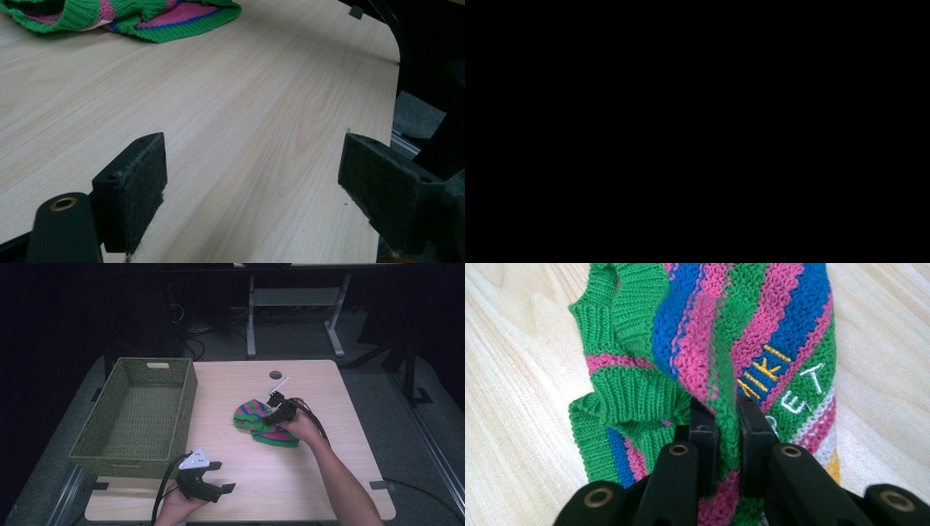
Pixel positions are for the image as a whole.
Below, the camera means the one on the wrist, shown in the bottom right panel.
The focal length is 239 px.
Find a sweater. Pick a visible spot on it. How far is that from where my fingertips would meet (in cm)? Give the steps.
Where the fingertips would meet: pixel (716, 408), depth ≈ 11.2 cm
Sweater: pixel (727, 333), depth ≈ 9.9 cm
Forward = object depth − fingertip depth = 9.9 − 11.2 = -1.3 cm
Right of the fingertips ≈ 0.4 cm
Down from the fingertips ≈ -3.2 cm
Total distance = √(forward² + right² + down²) = √((-1.3)² + 0.4² + (-3.2)²) = 3.5 cm
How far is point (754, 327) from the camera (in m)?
0.101
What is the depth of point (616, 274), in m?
0.115
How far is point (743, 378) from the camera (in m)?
0.098
